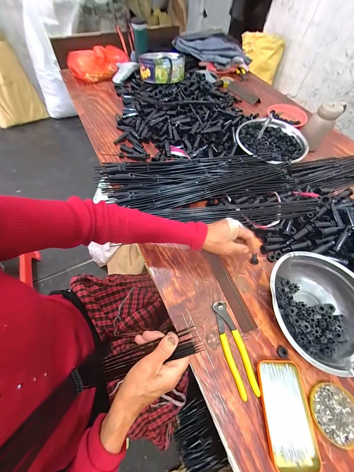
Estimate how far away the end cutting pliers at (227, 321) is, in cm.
36.4
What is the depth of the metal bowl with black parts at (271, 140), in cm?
61.8
